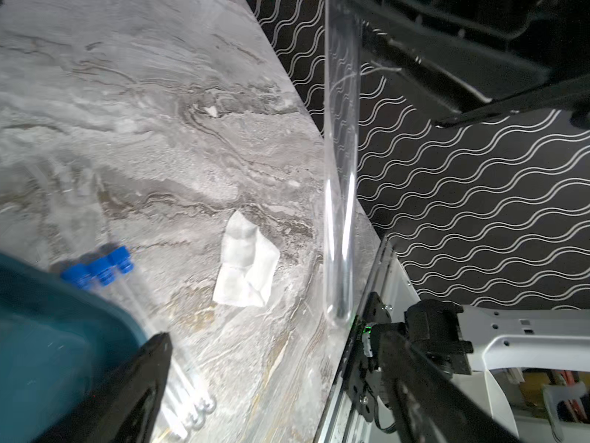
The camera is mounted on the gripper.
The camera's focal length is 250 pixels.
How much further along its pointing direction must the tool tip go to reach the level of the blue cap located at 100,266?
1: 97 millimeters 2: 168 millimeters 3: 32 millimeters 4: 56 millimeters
1
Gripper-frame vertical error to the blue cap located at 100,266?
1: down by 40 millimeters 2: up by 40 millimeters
1
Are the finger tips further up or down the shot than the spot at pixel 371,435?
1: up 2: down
1
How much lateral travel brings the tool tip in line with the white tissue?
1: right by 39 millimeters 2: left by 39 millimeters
2
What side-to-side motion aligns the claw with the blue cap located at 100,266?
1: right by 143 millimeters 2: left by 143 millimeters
2
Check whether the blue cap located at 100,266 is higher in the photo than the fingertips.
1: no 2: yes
2
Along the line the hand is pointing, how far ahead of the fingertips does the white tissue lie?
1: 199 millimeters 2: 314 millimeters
1
